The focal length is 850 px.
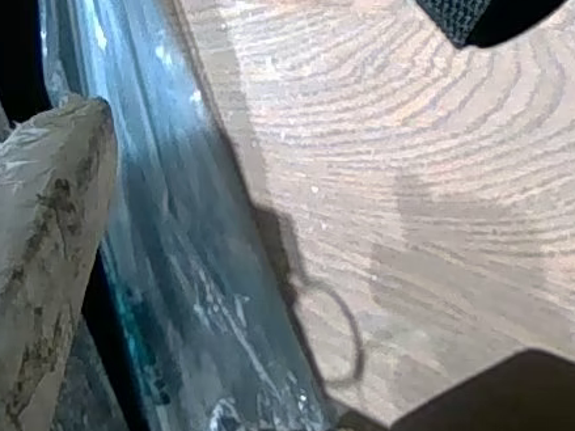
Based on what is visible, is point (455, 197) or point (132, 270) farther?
point (132, 270)

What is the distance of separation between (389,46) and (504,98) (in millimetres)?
73

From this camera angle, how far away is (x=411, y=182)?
46.5 cm

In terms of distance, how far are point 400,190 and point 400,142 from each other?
32 mm

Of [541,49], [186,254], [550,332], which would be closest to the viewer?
[541,49]

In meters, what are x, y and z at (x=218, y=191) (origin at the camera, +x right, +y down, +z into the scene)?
(-0.048, -0.017, 0.607)

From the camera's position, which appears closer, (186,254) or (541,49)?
(541,49)

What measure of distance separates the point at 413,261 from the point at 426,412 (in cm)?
12.4

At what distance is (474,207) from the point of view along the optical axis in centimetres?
43.4

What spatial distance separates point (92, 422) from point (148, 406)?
46mm

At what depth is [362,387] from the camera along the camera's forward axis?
616 mm

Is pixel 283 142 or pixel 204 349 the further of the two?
pixel 204 349

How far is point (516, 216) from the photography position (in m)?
0.415

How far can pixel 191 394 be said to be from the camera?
2.228ft

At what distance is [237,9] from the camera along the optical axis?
516mm

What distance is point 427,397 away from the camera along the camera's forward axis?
1.819 ft

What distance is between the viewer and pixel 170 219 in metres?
0.617

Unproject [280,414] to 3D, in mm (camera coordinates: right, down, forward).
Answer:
(-3, 157, 677)

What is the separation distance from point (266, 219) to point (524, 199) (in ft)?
0.791

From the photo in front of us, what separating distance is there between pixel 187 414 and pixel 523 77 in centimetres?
42.5

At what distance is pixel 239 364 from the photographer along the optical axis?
0.662 metres

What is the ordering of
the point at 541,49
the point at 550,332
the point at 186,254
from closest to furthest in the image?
1. the point at 541,49
2. the point at 550,332
3. the point at 186,254

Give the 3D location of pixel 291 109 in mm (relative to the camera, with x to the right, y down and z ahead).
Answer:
(3, -65, 520)
